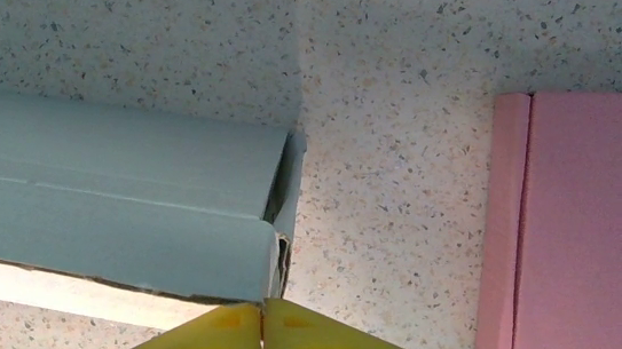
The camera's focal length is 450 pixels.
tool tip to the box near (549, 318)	6 inches
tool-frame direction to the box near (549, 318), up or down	down
